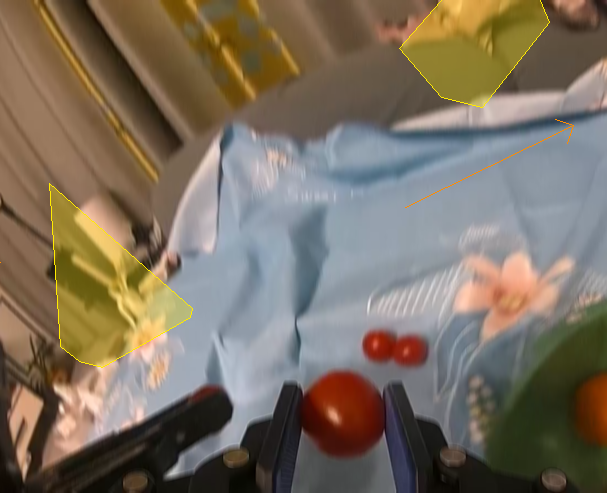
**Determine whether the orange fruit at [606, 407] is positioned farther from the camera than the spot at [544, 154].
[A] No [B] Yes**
[A]

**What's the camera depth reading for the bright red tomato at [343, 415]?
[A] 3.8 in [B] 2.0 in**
[A]

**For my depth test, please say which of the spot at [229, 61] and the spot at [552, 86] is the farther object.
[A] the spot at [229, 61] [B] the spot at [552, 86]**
[A]

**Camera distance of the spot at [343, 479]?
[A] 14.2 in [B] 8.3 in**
[B]

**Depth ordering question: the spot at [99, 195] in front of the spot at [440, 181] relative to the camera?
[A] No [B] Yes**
[A]

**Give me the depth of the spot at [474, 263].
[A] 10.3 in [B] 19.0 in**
[A]

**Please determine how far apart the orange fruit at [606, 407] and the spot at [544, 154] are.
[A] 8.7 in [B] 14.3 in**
[B]

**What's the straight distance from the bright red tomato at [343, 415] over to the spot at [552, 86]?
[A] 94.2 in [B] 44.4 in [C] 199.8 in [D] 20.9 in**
[D]

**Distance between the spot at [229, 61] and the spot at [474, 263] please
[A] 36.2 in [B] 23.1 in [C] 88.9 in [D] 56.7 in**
[A]

